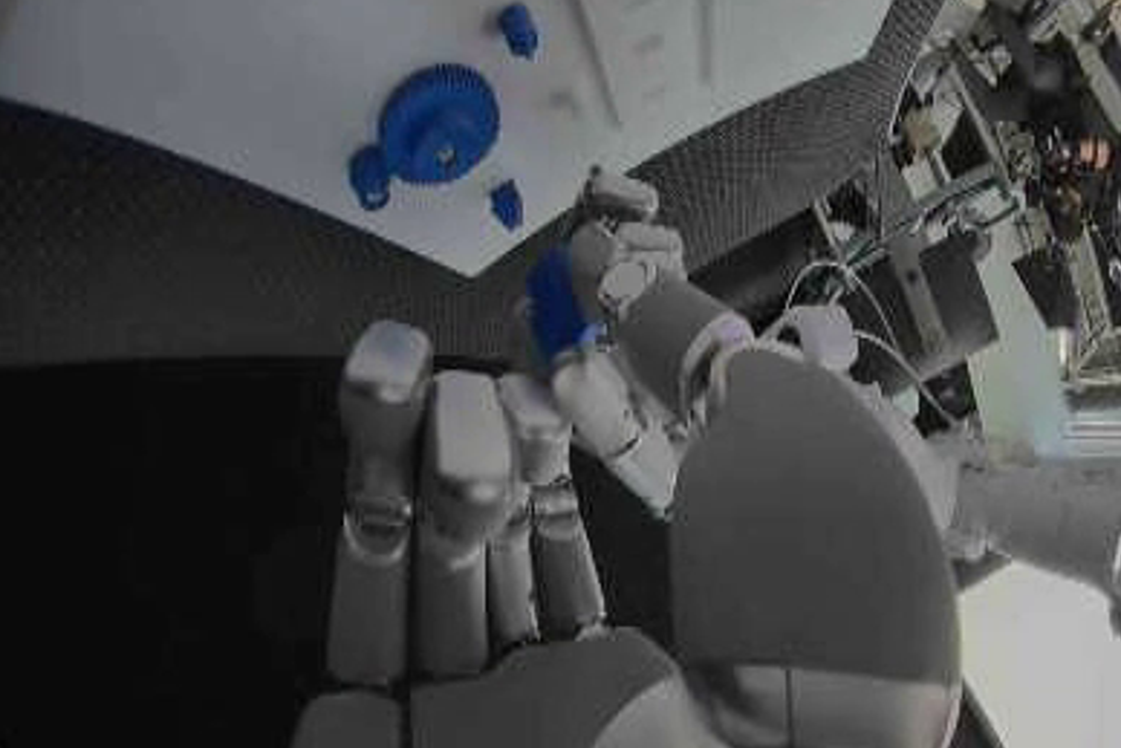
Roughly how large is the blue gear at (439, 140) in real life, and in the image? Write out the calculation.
Physical span ≈ 4.8 cm
Endpoints: (439, 64), (439, 183)
Span in pixels = 183 − 64 = 119 px
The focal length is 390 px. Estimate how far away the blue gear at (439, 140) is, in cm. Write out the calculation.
Depth = focal length × physical span ÷ span in pixels = 390 × 4.8 ÷ 119 = 15.7 cm
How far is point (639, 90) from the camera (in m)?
0.207
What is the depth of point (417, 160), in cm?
15.8
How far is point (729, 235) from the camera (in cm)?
57.3
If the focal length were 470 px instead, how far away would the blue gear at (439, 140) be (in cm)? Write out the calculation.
Depth = focal length × physical span ÷ span in pixels = 470 × 4.8 ÷ 119 = 19.0 cm
